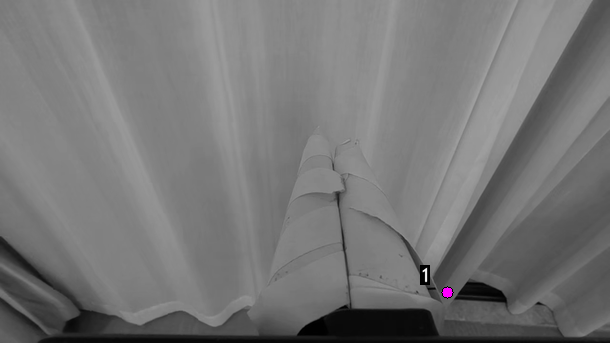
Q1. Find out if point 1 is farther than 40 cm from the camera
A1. yes

